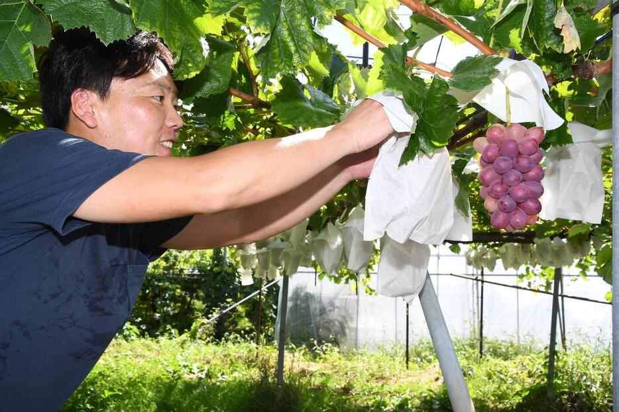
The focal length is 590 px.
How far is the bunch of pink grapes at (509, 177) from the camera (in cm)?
100.2
